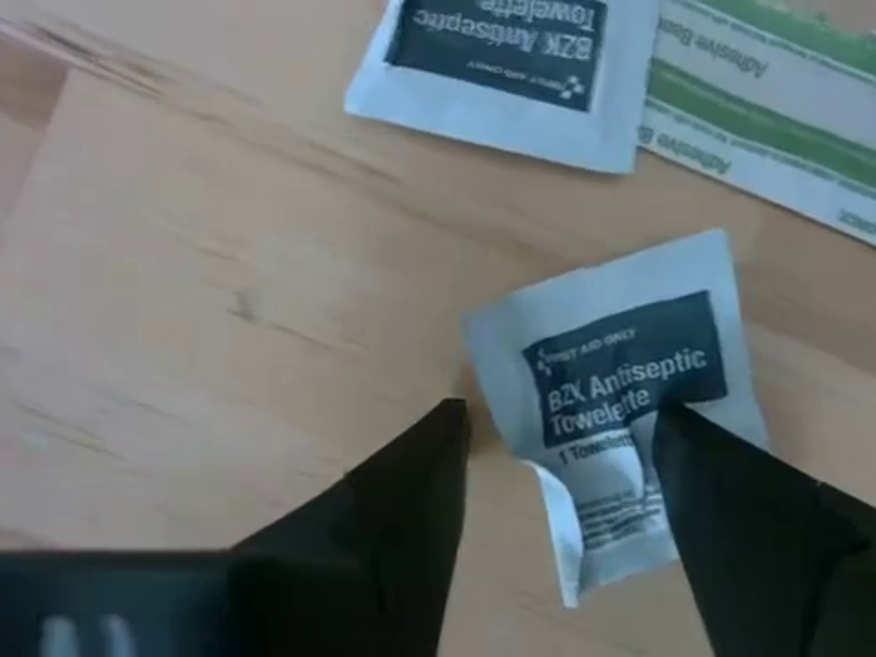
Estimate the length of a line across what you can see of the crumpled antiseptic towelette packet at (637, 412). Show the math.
Real size ~ 4.7 cm
Endpoints: (520, 459), (751, 368)
Size in pixels = sqrt((751 - 520)**2 + (459 - 368)**2) = 248 px
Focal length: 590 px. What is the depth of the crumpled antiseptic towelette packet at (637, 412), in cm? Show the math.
Distance = focal length * real size / size in pixels = 590 * 4.7 / 248 = 11.2 cm
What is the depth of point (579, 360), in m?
0.109
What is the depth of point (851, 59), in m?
0.111
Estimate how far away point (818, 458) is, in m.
0.115
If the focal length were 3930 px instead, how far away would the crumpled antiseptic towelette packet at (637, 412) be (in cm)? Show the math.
Distance = focal length * real size / size in pixels = 3930 * 4.7 / 248 = 74.5 cm
